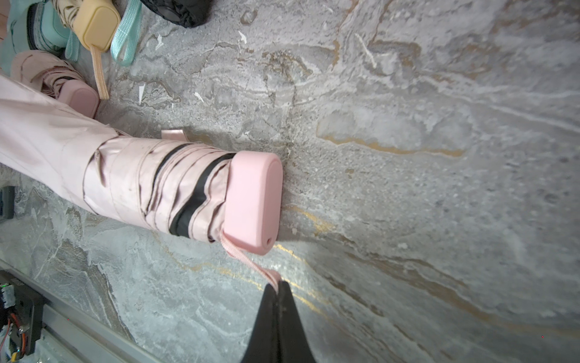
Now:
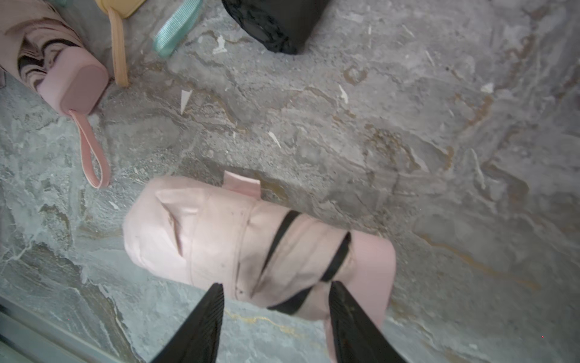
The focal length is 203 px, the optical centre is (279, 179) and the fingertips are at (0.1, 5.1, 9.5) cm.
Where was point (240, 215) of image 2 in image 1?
[147, 148]
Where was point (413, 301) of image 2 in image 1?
[329, 210]
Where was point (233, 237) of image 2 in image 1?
[136, 163]
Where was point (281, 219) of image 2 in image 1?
[175, 146]
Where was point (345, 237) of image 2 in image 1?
[227, 154]
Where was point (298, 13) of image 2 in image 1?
out of view
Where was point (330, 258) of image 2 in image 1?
[203, 169]
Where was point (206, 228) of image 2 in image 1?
[120, 161]
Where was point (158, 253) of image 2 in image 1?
[93, 189]
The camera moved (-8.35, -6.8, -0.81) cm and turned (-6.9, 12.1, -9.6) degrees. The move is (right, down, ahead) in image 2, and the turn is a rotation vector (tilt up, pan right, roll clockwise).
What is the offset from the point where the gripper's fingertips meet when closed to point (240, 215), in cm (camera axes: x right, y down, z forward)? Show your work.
Same point in image 1: (147, 148)
Lens distortion: small
Corrected for the turn = (147, 148) rotated by (6.9, -12.1, 9.6) degrees = (80, 83)
Shift in x = 80 - 240 = -160 px
Pixels from centre = 80 - 279 = -199 px
Depth = (focal length × move right - pixels from centre × move ahead) / shift = (203 × (-8.35) - (-199) × (-0.81)) / (-160) = (-1695.05 - 161.19) / (-160) = -1856.24 / (-160) = 11.6 cm
Right of the camera = (x - centre x) × depth / focal length = (240 - 279) × 11.6 / 203 = -2.2 cm
Down from the camera = (y - centre y) × depth / focal length = (215 - 179) × 11.6 / 203 = 2.1 cm
Offset = (right, down, depth) - fingertips = (-2.2, 2.1, 11.6) - (0.1, 5.1, 9.5) = (-2.3, -3.0, 2.1) cm
Is that point where the fingertips would close? no
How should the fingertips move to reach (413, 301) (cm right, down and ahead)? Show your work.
Same point in image 1: (329, 210)
Lens distortion: small
Corrected for the turn = (329, 210) rotated by (6.9, -12.1, 9.6) degrees = (281, 189)
Shift in x = 281 - 413 = -132 px
Pixels from centre = 281 - 279 = 2 px
Depth = (focal length × move right - pixels from centre × move ahead) / shift = (203 × (-8.35) - 2 × (-0.81)) / (-132) = (-1695.05 - (-1.62)) / (-132) = -1693.43 / (-132) = 12.8 cm
Right of the camera ≈ 8.5 cm
Down from the camera ≈ 7.2 cm
Offset = (right, down, depth) - fingertips = (8.5, 7.2, 12.8) - (0.1, 5.1, 9.5) = (8.4, 2.1, 3.3) cm
Is that point where the fingertips would close? no
